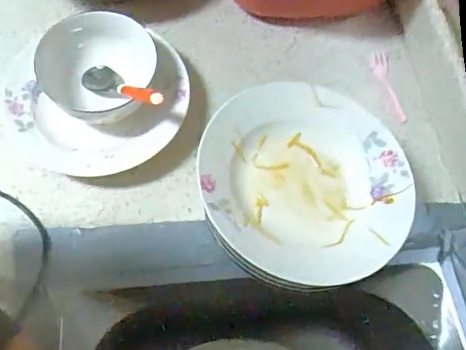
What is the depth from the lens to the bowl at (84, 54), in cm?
52.4
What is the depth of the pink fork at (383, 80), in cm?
57.3
